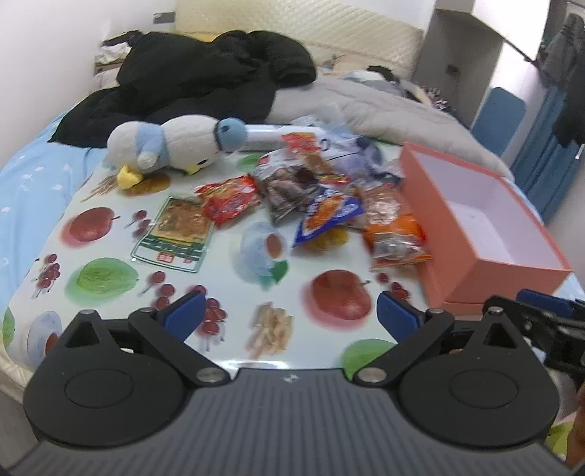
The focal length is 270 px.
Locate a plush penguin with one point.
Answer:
(171, 146)

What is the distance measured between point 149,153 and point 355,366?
0.45m

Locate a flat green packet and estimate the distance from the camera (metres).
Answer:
(175, 230), 0.394 metres

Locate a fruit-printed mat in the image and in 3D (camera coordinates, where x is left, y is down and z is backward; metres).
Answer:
(109, 278), at (0.243, 0.063, -0.301)

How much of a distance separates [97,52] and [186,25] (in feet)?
2.18

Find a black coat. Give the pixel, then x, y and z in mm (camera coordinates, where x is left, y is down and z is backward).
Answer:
(205,76), at (226, -398, -604)

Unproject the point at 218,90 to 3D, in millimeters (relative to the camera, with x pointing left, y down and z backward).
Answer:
(194, -366, -632)

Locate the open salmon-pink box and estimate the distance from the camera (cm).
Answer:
(512, 271), 28.6 cm

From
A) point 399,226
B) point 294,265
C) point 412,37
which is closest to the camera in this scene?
point 294,265

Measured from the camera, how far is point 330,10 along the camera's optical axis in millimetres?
1466

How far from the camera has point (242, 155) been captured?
589mm

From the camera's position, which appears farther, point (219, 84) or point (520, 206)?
point (219, 84)

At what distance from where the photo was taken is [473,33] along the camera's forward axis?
1.36 metres

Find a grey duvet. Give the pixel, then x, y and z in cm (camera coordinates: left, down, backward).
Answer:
(384, 106), at (-33.2, -44.7, -88.1)

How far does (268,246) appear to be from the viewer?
40.7 centimetres

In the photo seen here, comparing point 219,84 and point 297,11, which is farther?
point 297,11

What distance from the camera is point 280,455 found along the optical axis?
0.04 metres

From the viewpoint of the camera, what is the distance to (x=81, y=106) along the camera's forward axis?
21.63 inches

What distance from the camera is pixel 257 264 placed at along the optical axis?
377 mm

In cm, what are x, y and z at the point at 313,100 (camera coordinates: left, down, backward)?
(-6.2, -37.7, -73.4)

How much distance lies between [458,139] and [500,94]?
1174 millimetres

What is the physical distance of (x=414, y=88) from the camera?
5.024 ft

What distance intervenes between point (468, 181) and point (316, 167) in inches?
15.83
